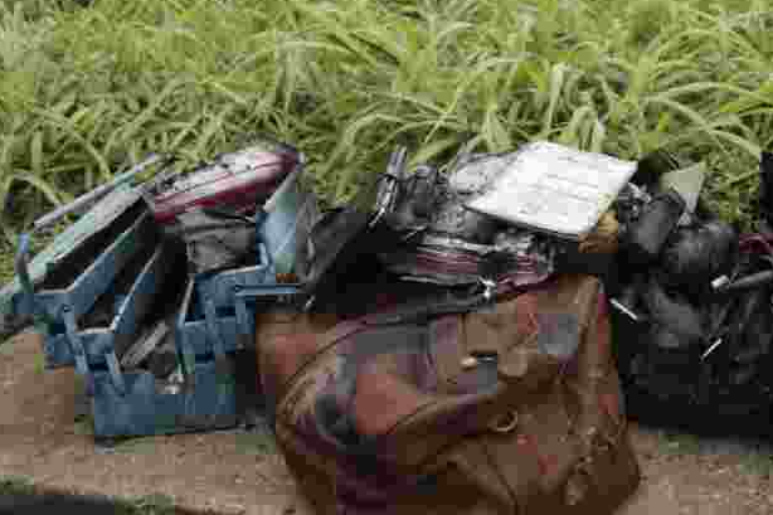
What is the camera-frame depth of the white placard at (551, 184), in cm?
180.1
